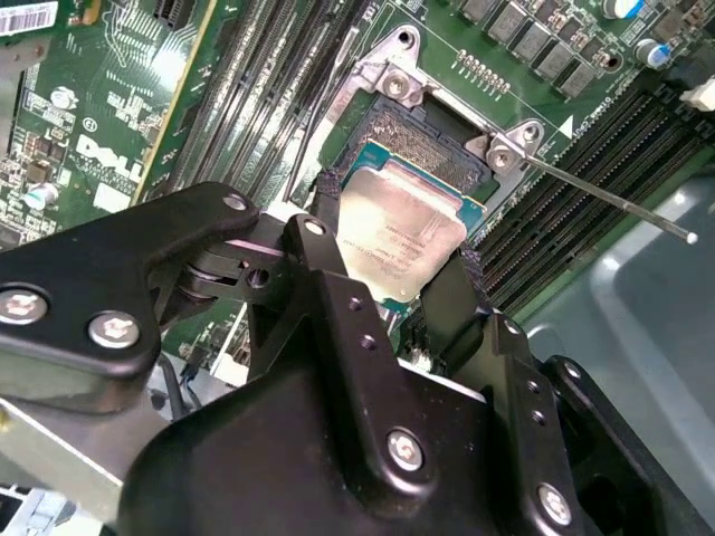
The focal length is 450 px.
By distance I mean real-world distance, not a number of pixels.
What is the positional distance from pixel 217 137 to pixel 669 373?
0.175 m

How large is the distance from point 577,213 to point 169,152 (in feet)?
0.501

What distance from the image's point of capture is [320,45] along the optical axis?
14.5 cm

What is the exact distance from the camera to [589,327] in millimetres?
179

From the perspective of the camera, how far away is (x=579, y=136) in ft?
0.525

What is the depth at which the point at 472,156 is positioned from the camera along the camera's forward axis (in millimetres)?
163

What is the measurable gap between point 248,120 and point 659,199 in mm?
160

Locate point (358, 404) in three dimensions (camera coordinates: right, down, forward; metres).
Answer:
(0.000, 0.020, 0.064)

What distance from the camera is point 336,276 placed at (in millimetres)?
90

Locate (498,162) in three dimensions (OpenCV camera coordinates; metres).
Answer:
(0.052, -0.038, 0.161)

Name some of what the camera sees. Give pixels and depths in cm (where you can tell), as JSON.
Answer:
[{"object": "locking lever", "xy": [609, 201]}, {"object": "cpu", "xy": [391, 255], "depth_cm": 14.9}]

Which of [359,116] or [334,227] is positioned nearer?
[334,227]

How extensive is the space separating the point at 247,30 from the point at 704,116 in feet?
0.495

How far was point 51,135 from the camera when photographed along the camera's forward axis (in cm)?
16.8

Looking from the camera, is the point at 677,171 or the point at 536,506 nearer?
the point at 536,506

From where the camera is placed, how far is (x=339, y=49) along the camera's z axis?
5.73 inches

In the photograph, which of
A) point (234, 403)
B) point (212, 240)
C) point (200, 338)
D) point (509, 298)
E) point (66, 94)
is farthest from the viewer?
point (200, 338)

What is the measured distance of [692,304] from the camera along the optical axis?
14.8cm
